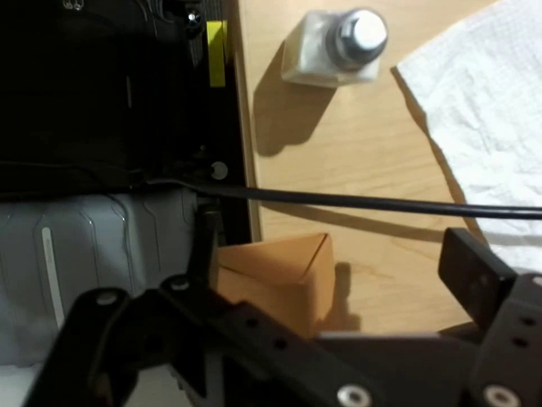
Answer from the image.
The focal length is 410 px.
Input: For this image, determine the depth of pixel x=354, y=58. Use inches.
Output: Its depth is about 5.4 inches.
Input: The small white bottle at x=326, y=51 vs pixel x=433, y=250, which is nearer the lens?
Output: That would be the small white bottle at x=326, y=51.
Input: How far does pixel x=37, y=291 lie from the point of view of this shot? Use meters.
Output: 0.767 meters or so.
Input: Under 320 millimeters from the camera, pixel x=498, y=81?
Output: yes
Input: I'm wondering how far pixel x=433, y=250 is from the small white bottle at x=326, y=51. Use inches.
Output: I get 5.5 inches.
